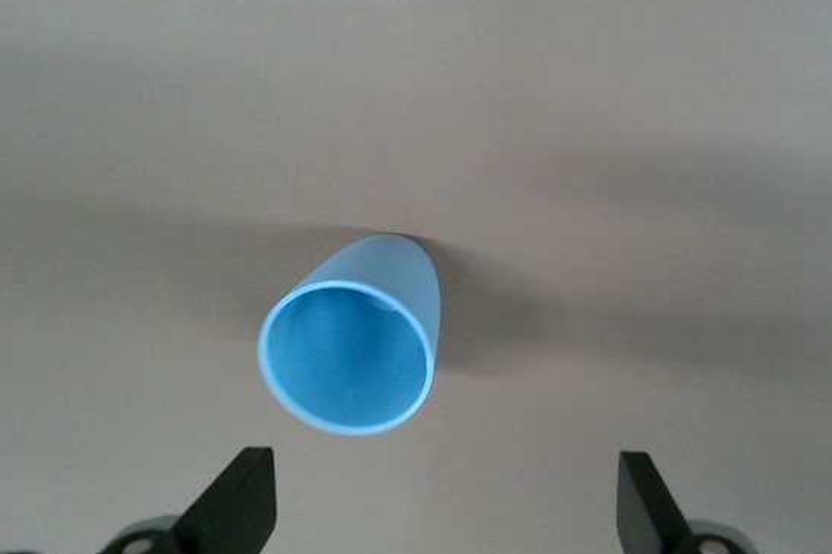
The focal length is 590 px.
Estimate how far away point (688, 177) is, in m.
0.334
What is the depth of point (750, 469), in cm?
39.9
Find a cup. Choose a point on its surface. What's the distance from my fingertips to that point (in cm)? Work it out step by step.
Where the fingertips would meet: pixel (451, 464), depth ≈ 16.4 cm
Cup: pixel (346, 347), depth ≈ 32.7 cm
Ahead = object depth - fingertip depth = 32.7 - 16.4 = 16.3 cm
Right of the fingertips ≈ -7.0 cm
Down from the fingertips ≈ -0.6 cm
Distance = √(ahead² + right² + down²) = √(16.3² + (-7.0)² + (-0.6)²) = 17.7 cm
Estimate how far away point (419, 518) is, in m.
0.425
